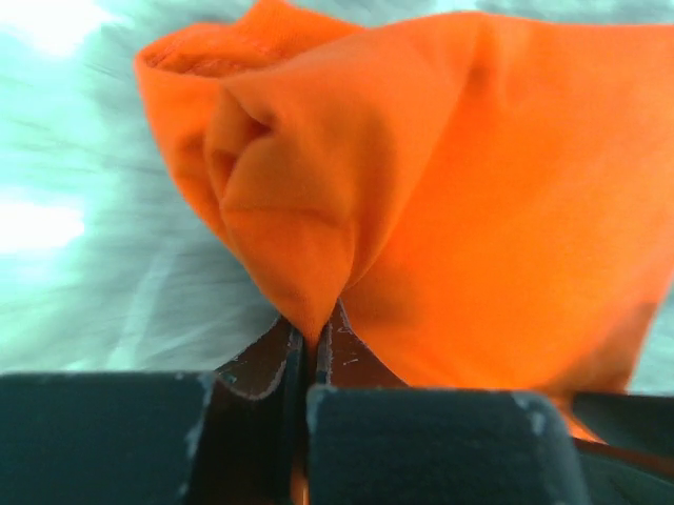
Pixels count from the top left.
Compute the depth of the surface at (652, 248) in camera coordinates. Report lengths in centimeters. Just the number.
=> 20.8
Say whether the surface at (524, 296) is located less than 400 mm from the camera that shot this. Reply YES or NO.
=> YES
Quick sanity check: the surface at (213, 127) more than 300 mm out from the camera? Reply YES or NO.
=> NO
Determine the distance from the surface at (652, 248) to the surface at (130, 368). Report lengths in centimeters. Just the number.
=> 24.9
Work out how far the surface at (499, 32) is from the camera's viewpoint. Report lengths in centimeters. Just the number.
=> 13.9
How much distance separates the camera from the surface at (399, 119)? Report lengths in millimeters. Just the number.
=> 128
